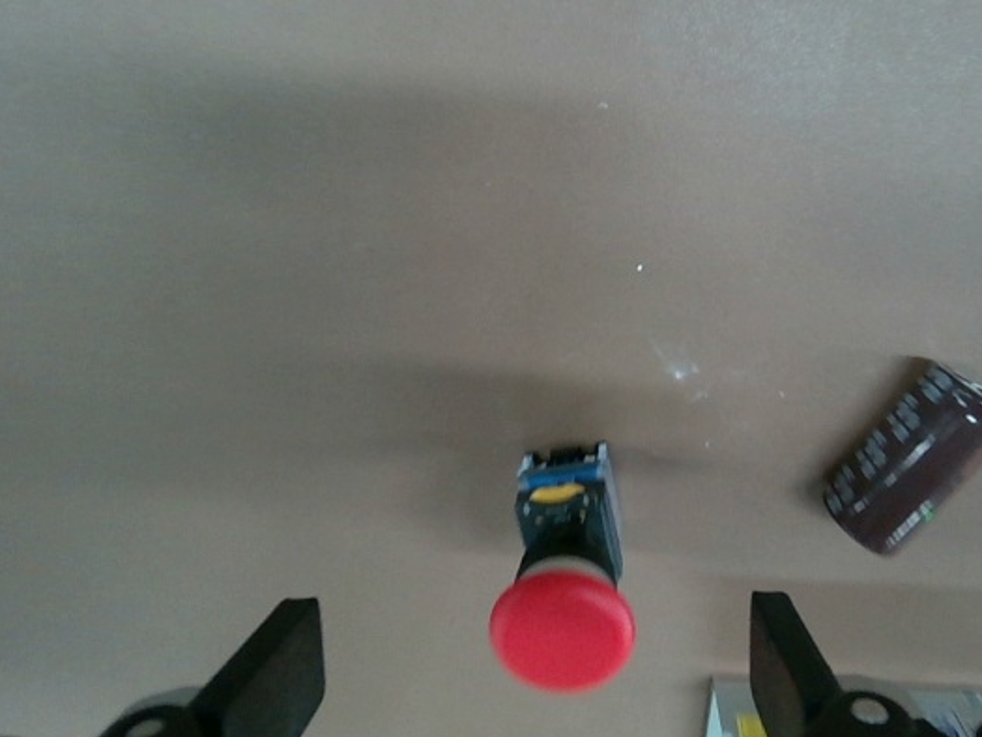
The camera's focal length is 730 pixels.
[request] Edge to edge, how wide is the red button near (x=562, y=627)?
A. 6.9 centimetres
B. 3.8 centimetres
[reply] B. 3.8 centimetres
